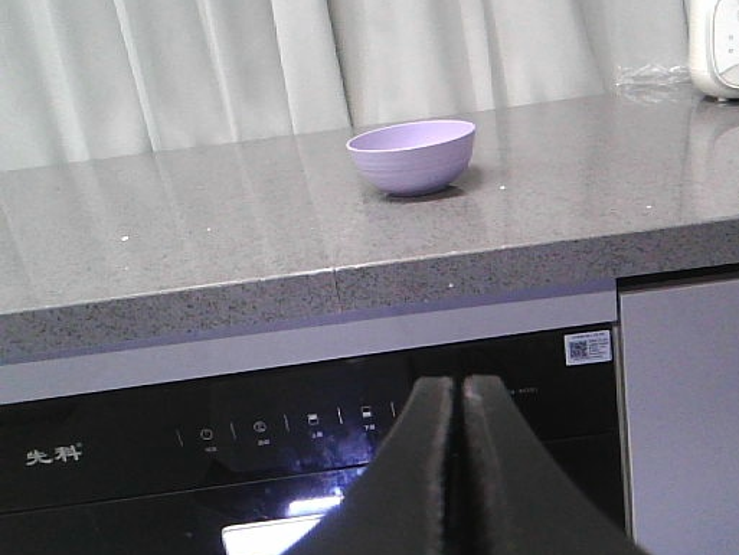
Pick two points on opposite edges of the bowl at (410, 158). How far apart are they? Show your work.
True size: about 11.6 cm
Edges: (356, 166), (471, 151)
Size in pixels = sqrt((471 - 356)^2 + (166 - 151)^2) = 116 px
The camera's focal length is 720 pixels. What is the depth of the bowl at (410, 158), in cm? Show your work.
Distance from the camera = focal length * true size / size in pixels = 720 * 11.6 / 116 = 72.0 cm
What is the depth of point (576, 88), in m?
1.172
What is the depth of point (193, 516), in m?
0.670
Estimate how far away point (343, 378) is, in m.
0.624
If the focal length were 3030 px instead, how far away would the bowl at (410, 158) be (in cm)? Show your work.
Distance from the camera = focal length * true size / size in pixels = 3030 * 11.6 / 116 = 303.0 cm
